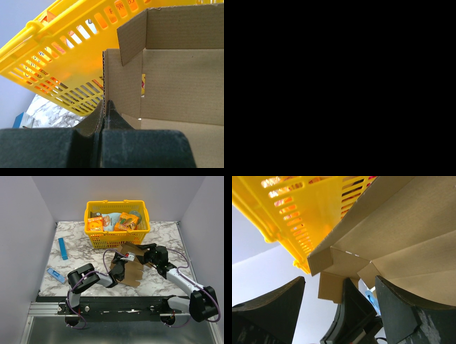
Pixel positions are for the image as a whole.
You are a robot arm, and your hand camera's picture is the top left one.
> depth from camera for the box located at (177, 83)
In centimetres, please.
16.8 cm
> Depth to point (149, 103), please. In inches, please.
7.0 in
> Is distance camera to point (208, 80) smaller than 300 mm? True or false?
true
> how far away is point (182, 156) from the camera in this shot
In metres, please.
0.029 m
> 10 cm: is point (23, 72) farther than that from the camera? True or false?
true
